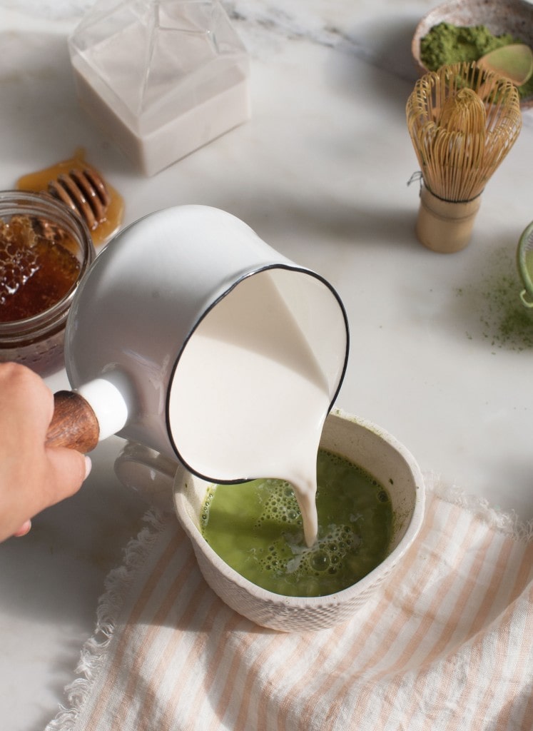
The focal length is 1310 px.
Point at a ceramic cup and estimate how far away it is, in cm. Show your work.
Position in the image: (258, 598)
Opposite edges: (122, 482), (422, 515)
Span in the image = sqrt((422 - 122)^2 + (515 - 482)^2) = 302 px
Physical span ≈ 12.7 cm
Depth = focal length * physical span / span in the image = 1310 * 12.7 / 302 = 55.1 cm
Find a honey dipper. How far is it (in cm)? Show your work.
Position in the image: (80, 193)
Opposite edges: (45, 169), (121, 222)
Span in the image = sqrt((121 - 45)^2 + (222 - 169)^2) = 93 px
Physical span ≈ 5.1 cm
Depth = focal length * physical span / span in the image = 1310 * 5.1 / 93 = 71.8 cm
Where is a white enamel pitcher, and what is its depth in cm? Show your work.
Position in the image: (184, 333)
Opposite edges: (57, 398), (327, 282)
Span in the image = sqrt((327 - 57)^2 + (398 - 282)^2) = 294 px
Physical span ≈ 10.8 cm
Depth = focal length * physical span / span in the image = 1310 * 10.8 / 294 = 48.1 cm
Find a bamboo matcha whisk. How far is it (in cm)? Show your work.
Position in the image: (458, 145)
Opposite edges: (439, 250), (473, 62)
Span in the image = sqrt((473 - 439)^2 + (250 - 62)^2) = 191 px
Physical span ≈ 9.4 cm
Depth = focal length * physical span / span in the image = 1310 * 9.4 / 191 = 64.5 cm
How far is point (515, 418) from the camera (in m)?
0.65
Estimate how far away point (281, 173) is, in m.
0.74
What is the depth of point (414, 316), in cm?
67.9
